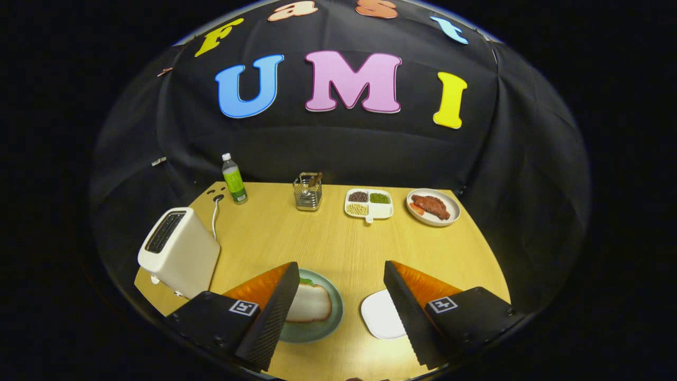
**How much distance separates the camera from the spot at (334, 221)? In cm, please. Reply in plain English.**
The camera is separated from the spot at (334, 221) by 52.9 centimetres.

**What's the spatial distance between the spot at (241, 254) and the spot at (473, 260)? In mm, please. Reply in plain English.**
In the real scene, the spot at (241, 254) and the spot at (473, 260) are separated by 645 millimetres, point to point.

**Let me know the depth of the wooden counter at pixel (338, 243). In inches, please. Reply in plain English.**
From the viewpoint of this photo, the wooden counter at pixel (338, 243) is 17.7 inches away.

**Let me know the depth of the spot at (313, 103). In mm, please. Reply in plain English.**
From the viewpoint of this photo, the spot at (313, 103) is 563 millimetres away.

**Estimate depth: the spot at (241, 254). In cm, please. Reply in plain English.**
From where the picture was taken, the spot at (241, 254) is about 39.0 centimetres away.

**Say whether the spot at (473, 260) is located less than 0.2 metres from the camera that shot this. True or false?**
false

